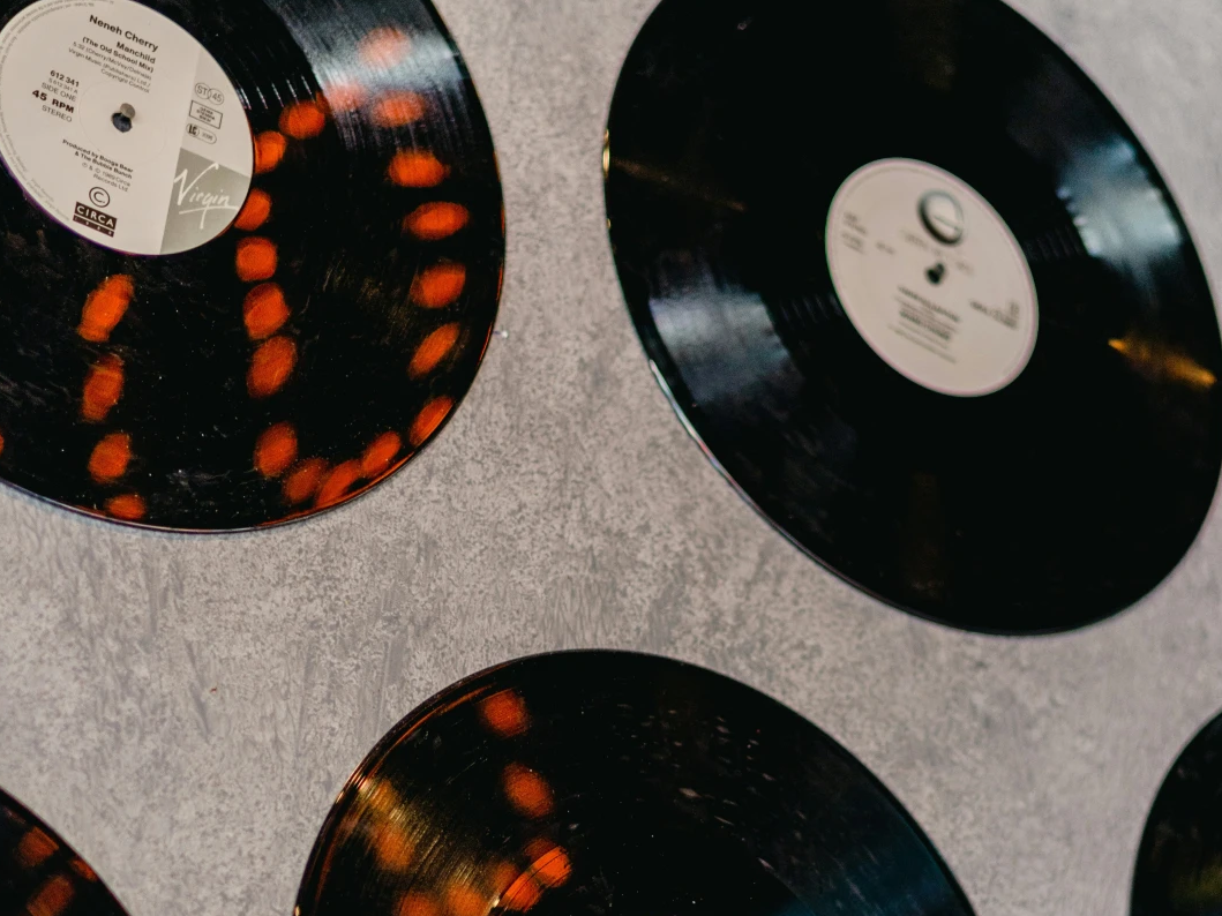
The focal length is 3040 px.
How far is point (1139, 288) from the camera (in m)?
1.29
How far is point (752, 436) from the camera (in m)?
1.15
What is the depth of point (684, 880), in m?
1.04
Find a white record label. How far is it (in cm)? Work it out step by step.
Position in the image: (119, 124)
Opposite edges: (10, 23), (227, 224)
Span in pixels = √((227 − 10)² + (224 − 23)²) = 296 px
Real span ≈ 9.9 cm
Distance from the camera = focal length × real span ÷ span in pixels = 3040 × 9.9 ÷ 296 = 101.7 cm
